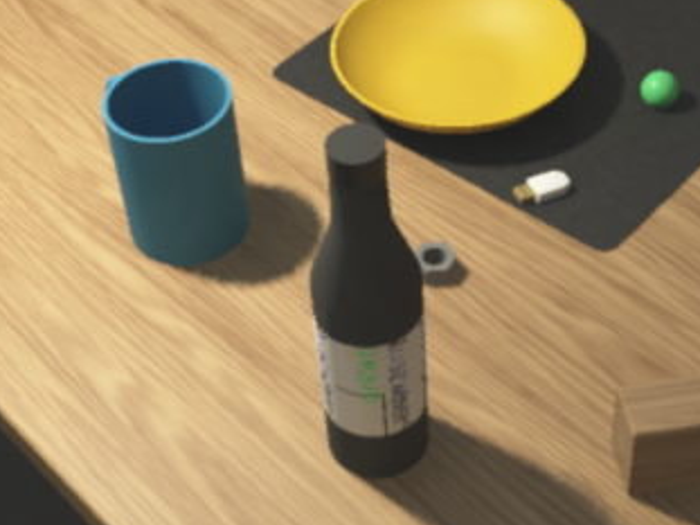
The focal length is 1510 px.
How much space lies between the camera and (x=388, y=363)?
800 millimetres

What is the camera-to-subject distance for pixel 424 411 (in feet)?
2.81

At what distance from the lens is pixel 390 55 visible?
1.13 metres

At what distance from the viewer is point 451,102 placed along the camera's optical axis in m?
1.09

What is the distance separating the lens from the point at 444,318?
95.3 cm

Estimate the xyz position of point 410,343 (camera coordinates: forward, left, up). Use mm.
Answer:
(800, -32, -43)

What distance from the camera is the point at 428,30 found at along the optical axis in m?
1.15

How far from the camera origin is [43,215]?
1043mm

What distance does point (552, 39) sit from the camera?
1.11m

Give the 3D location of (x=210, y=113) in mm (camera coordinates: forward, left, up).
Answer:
(1001, 93, 99)

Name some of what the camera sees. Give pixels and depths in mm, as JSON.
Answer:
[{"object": "bowl", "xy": [458, 50], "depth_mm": 1134}, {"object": "mug", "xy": [183, 174], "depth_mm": 943}]
